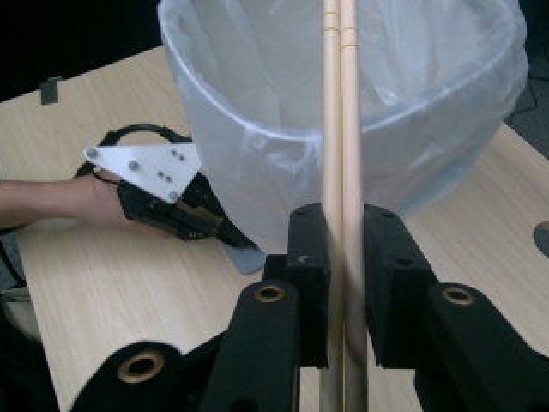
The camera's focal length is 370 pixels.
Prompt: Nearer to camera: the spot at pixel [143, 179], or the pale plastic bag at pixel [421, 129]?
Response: pale plastic bag at pixel [421, 129]

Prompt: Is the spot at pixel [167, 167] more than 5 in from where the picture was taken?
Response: yes

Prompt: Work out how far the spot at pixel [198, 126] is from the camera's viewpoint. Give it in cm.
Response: 21.0

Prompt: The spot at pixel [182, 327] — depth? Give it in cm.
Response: 37.5

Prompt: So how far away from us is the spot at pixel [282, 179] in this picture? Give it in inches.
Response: 7.5

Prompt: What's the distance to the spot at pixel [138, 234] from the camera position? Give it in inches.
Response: 16.9

